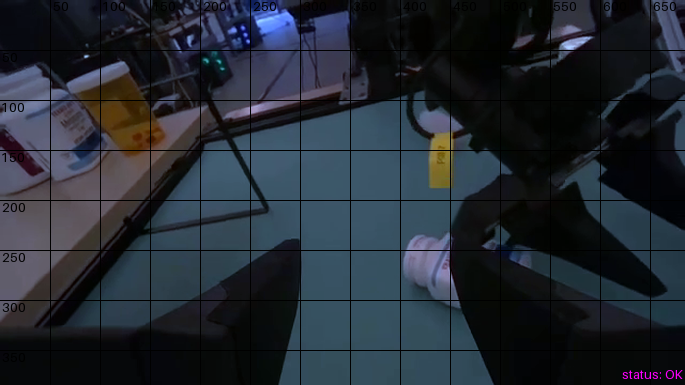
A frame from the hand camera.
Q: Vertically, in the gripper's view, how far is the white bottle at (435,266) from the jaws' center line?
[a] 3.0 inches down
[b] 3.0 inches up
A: a
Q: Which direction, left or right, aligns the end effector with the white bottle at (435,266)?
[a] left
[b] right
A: b
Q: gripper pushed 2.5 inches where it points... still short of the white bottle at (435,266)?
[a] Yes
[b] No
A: a
